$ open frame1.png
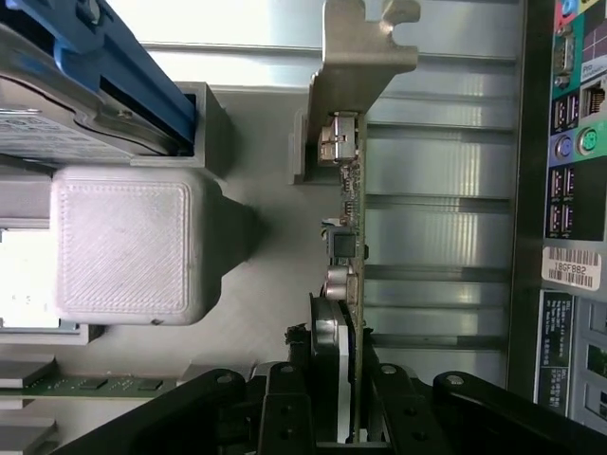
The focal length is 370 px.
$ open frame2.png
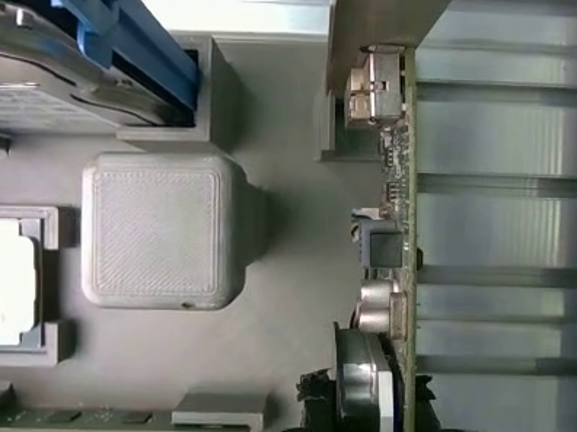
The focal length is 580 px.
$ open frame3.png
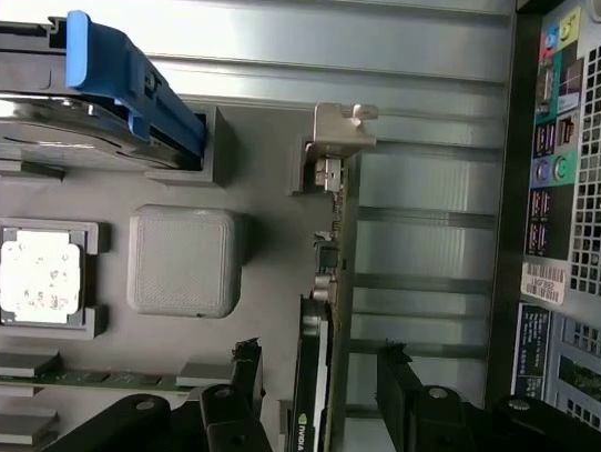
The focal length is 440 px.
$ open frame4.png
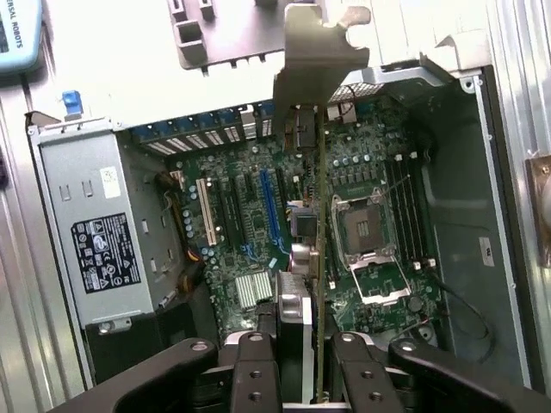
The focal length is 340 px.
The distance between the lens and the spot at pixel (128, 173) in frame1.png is 6 cm.
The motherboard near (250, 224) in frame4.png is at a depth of 45 cm.
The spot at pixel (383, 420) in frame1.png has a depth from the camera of 8 cm.
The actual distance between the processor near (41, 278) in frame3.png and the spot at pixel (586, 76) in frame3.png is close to 29 cm.
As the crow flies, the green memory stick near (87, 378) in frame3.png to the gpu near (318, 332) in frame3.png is 14 cm.
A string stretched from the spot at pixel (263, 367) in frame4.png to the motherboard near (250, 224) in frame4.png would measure 36 cm.
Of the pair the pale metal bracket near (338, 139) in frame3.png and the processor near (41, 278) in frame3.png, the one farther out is the processor.
